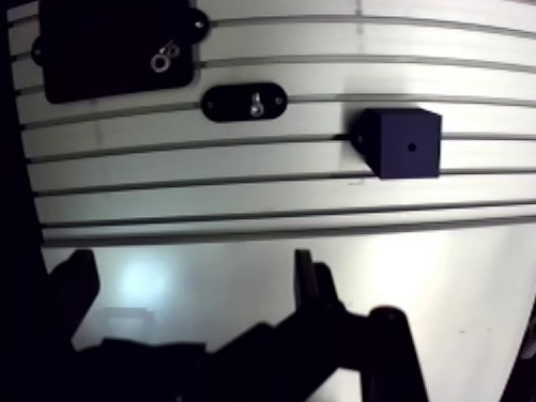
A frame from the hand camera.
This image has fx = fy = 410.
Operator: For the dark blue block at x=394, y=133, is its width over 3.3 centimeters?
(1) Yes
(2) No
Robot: 1
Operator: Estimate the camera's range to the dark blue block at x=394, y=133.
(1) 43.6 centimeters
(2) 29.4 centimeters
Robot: 1
